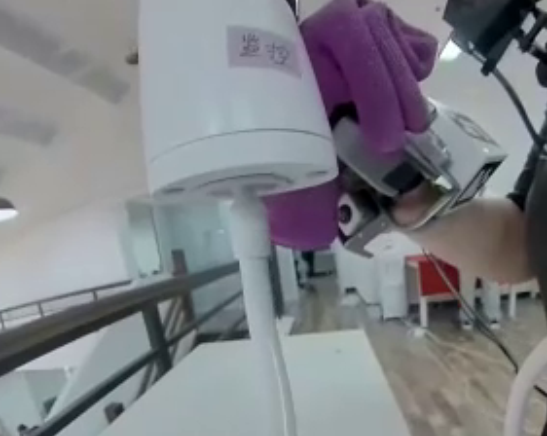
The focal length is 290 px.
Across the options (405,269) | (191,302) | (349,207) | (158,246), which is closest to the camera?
(349,207)

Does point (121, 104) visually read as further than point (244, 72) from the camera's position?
Yes

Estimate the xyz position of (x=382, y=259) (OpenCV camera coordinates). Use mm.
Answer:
(1418, 496, 3695)

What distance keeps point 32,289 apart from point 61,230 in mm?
1527

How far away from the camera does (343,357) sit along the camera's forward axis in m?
0.759

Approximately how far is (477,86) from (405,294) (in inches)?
129.02

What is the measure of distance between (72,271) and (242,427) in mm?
5821

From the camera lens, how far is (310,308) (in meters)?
4.843

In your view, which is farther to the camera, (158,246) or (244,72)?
(158,246)

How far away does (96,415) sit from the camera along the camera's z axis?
7.084 ft

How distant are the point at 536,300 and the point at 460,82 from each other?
3.260m

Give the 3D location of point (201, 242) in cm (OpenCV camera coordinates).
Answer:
(-157.1, 49.0, 641.3)

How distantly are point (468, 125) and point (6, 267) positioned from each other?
7.647 m

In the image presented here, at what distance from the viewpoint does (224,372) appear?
31.39 inches

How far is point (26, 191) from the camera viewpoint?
195.57 inches

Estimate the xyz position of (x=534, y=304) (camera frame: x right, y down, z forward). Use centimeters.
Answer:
(347.8, 88.5, 302.5)

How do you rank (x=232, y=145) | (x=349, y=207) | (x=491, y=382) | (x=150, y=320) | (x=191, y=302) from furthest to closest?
(x=191, y=302), (x=491, y=382), (x=150, y=320), (x=349, y=207), (x=232, y=145)

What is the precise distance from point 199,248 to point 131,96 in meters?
3.242

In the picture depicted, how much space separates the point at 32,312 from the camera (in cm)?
503.4

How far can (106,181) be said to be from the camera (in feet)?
15.888

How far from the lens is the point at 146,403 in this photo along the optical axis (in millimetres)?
638

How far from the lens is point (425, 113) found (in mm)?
131
